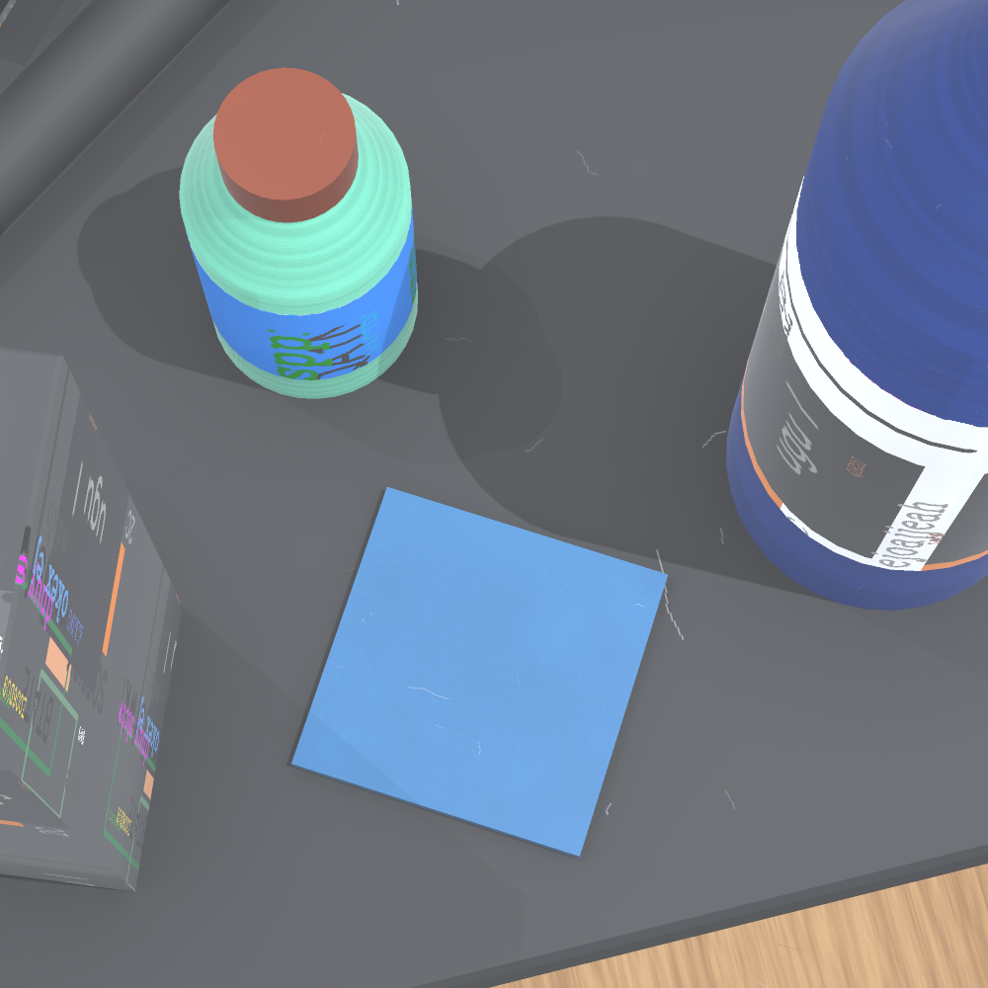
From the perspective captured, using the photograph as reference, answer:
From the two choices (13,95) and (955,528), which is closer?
(955,528)

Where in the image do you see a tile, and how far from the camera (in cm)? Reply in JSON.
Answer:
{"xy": [481, 672], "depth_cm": 62.8}

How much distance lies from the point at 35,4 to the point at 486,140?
0.121 metres

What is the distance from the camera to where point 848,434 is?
0.527 m

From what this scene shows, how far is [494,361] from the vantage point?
653 millimetres

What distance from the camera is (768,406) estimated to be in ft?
1.861

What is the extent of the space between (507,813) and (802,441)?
0.124m

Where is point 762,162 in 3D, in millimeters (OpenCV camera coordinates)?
(68, -83, 667)

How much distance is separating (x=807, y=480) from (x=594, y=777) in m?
0.097

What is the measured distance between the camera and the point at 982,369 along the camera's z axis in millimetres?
462

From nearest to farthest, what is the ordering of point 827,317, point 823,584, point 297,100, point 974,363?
point 974,363 → point 827,317 → point 297,100 → point 823,584

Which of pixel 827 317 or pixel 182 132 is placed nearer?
pixel 827 317

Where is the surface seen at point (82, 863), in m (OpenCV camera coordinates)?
(-0.089, 0.080, 0.574)

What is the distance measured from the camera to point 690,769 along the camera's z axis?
0.626 m

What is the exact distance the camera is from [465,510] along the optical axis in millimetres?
643

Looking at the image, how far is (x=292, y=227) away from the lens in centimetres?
56.7

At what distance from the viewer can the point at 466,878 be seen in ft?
2.030

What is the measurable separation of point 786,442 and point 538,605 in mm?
94
